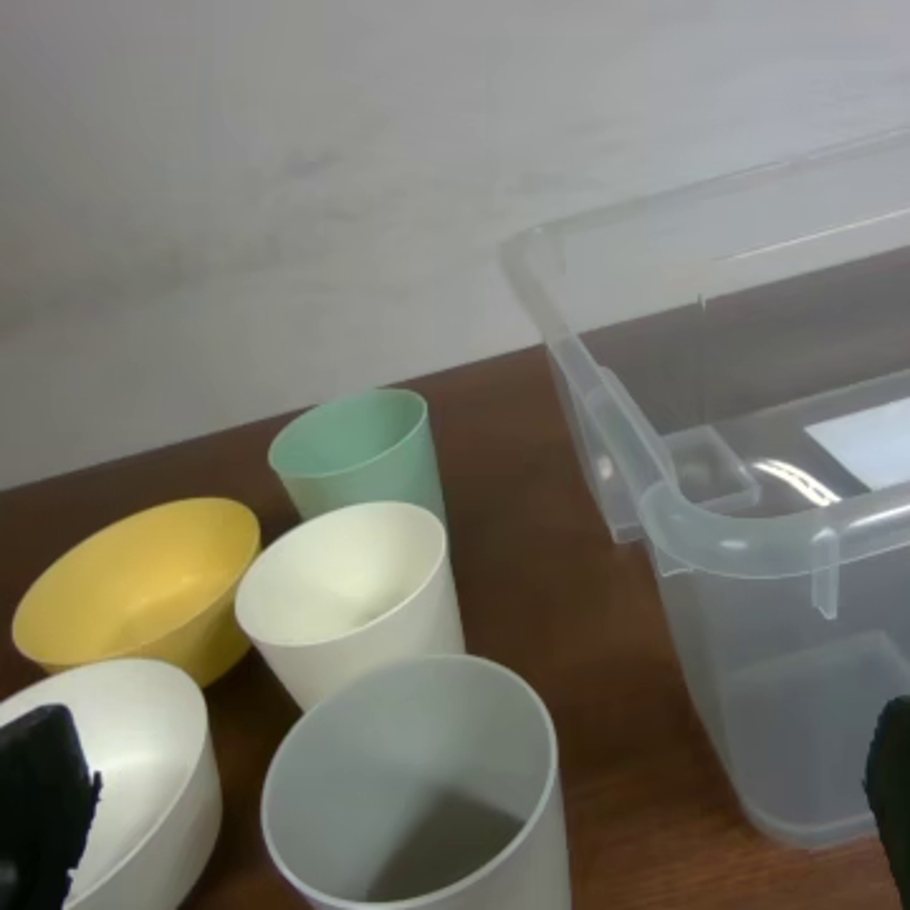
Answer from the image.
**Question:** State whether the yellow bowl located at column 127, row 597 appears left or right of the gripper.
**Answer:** Left.

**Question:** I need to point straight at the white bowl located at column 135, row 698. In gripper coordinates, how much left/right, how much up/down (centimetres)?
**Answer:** Left 14.1 centimetres, then down 15.8 centimetres.

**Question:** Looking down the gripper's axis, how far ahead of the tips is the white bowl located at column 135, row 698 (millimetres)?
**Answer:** 180 millimetres.

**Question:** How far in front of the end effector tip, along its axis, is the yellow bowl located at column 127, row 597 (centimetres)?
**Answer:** 28.2 centimetres.

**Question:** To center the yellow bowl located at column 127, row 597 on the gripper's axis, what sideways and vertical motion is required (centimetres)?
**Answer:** Left 18.9 centimetres, then down 18.3 centimetres.

